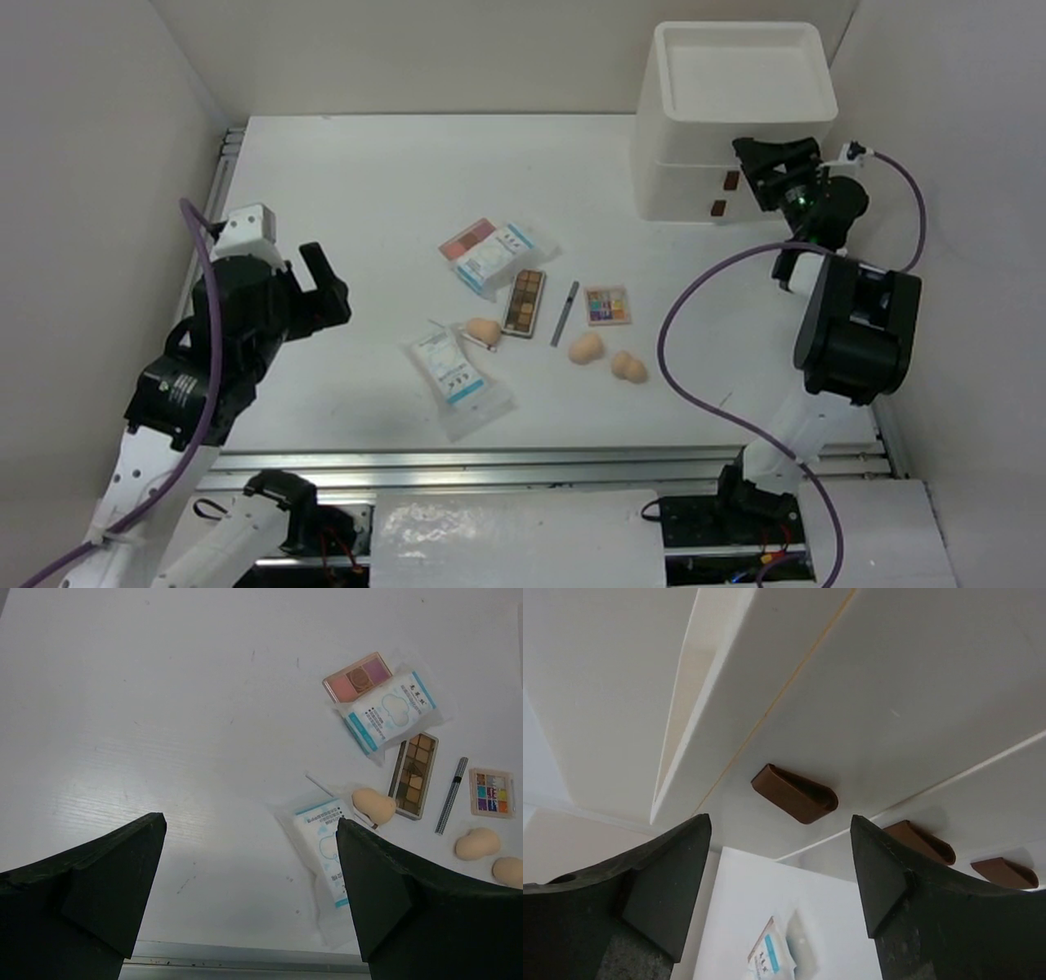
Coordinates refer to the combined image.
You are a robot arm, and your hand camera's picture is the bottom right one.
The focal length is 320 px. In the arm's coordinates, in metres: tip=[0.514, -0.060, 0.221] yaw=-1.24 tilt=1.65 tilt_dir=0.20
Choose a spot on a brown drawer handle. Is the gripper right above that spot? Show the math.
Brown drawer handle: pixel (794, 792)
Going straight down, the gripper lands at: (799, 830)
Error right in the image ≈ 0.019 m
Error up in the image ≈ 0.002 m
Image right, in the arm's axes = (cos(yaw), sin(yaw)) = (cos(-1.24), sin(-1.24)) = (0.325, -0.946)
Image up, in the arm's axes = (-sin(yaw), cos(yaw)) = (0.946, 0.325)
Move = error right × image right + error up × image up = 0.019 × (0.325, -0.946) + 0.002 × (0.946, 0.325) = (0.008, -0.017) m
New position = tip + move = (0.514, -0.060) + (0.008, -0.017) = (0.522, -0.077) m
Length of the move = √(0.008² + (-0.017)²) = 0.019 m
Lined up (within 0.02 m)? 0.019 < 0.02, so yes
